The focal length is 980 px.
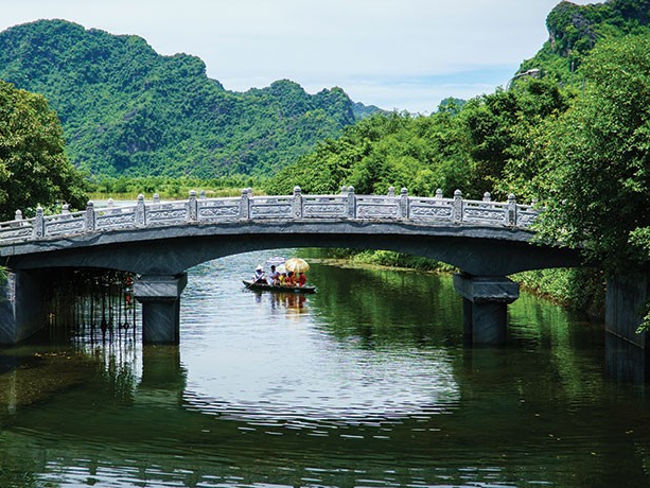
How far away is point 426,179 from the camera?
63516 mm

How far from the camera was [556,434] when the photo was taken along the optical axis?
2279 centimetres

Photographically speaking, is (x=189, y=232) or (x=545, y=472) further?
(x=189, y=232)

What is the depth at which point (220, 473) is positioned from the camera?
64.7 ft

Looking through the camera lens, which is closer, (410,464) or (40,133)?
(410,464)

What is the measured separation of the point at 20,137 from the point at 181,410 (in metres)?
18.5

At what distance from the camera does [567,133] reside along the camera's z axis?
31436mm

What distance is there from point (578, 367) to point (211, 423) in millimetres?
12895

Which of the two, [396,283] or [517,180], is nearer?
[517,180]

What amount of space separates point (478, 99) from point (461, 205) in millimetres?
21772

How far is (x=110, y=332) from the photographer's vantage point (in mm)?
38169

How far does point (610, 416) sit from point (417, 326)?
15712 mm

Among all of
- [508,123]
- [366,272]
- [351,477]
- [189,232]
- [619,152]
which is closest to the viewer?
[351,477]

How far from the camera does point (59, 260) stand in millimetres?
33992

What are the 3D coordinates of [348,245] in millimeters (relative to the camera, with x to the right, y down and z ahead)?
(809, 55, 33930)

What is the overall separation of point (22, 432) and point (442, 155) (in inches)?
1785

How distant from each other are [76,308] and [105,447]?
23764 mm

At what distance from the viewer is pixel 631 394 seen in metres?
27.0

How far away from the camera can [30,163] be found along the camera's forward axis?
40.3 metres

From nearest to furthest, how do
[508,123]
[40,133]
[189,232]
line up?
[189,232] < [40,133] < [508,123]

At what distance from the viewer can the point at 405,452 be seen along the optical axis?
2145cm

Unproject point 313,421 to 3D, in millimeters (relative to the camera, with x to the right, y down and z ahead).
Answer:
(-286, 4372, 24130)

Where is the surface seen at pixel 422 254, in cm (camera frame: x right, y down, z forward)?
(342, 35, 3427)
